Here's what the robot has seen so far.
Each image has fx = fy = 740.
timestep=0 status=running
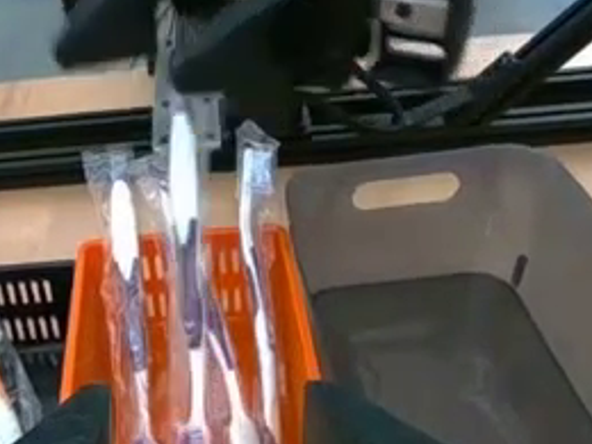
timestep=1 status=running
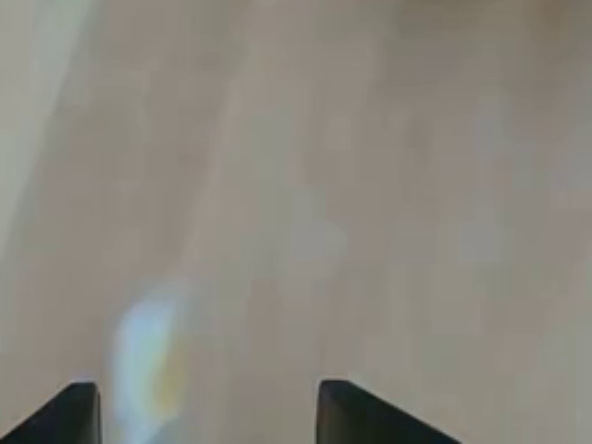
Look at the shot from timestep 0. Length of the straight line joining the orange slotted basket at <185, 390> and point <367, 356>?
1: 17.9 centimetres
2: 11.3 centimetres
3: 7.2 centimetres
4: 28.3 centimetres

2

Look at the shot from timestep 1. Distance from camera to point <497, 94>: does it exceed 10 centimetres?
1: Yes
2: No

1

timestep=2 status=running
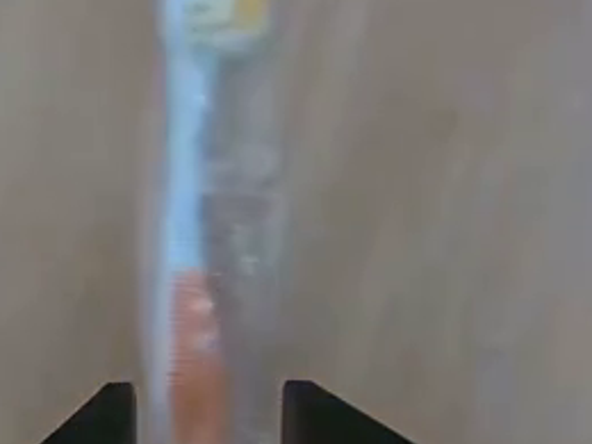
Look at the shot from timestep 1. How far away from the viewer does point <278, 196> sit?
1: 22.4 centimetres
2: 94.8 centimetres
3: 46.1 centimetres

1

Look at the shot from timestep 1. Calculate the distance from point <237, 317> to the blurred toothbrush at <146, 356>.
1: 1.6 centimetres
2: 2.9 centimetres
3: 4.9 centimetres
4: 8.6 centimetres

2

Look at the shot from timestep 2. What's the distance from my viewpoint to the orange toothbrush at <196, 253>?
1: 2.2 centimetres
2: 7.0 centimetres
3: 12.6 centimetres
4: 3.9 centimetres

3

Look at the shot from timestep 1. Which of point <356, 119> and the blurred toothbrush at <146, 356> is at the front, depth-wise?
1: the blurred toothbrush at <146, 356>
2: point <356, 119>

1

